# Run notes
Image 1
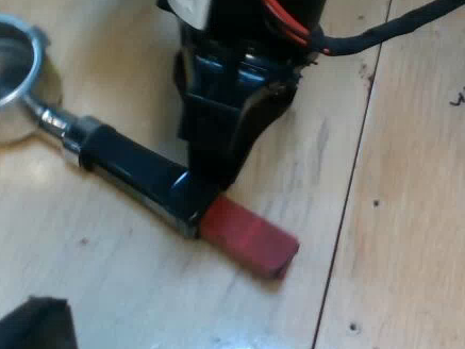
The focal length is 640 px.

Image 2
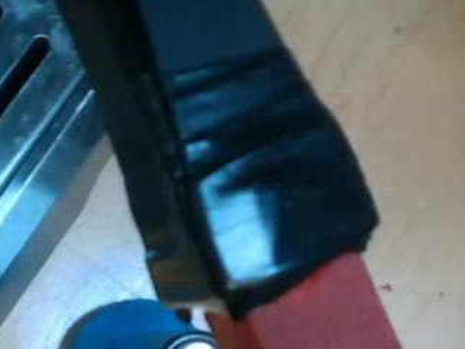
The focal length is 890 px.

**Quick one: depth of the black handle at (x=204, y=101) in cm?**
11.2 cm

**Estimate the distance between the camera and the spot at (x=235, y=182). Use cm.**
11.1 cm

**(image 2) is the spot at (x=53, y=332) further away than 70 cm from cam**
no

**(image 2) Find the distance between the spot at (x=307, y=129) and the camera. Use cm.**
11.6 cm

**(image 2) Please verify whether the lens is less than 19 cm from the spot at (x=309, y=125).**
yes

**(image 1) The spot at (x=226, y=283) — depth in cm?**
32.0 cm

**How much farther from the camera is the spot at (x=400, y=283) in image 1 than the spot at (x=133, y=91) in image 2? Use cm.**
20.9 cm

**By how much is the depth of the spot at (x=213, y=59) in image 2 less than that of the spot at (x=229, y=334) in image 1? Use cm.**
19.5 cm

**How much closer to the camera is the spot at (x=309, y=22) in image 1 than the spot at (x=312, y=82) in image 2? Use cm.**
9.0 cm

